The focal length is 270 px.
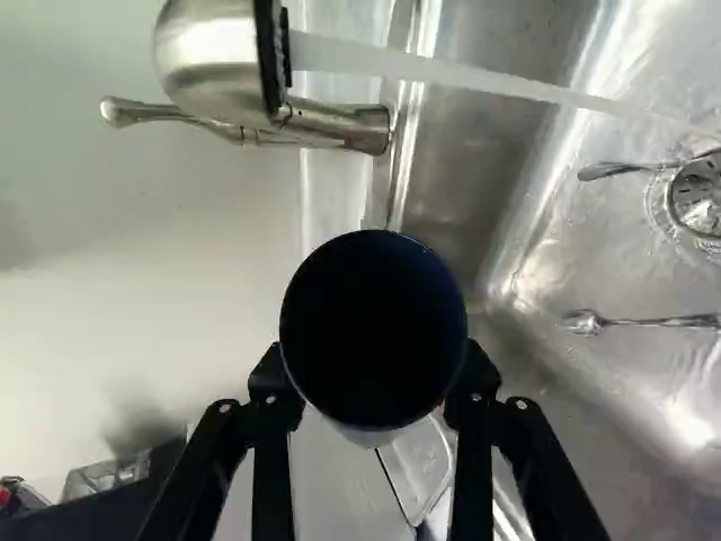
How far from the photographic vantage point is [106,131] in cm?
30.5

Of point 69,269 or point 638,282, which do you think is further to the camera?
point 69,269

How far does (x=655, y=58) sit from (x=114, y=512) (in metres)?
0.888

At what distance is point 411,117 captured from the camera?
29.2cm

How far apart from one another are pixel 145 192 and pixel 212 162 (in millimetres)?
93

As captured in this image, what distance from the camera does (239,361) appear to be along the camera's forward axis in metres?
0.568

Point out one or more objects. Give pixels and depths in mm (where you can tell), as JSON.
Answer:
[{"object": "dark blue cup", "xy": [374, 327]}, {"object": "drain", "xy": [699, 195]}, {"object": "faucet", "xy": [215, 58], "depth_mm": 85}]

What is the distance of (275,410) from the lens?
0.385ft

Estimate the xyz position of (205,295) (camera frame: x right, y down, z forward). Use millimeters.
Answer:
(-283, 24, 461)

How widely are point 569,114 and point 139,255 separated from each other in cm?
59.9

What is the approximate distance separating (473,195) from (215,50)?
34.1 cm

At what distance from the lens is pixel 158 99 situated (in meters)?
0.309

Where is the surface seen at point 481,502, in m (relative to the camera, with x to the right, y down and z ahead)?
(0.035, 0.070, 0.084)

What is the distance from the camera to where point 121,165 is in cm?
32.6

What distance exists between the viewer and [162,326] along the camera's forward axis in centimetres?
45.8

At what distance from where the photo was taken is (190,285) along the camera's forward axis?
0.441 m

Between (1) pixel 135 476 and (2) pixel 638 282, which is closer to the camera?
(2) pixel 638 282

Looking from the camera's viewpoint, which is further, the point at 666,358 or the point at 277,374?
the point at 666,358
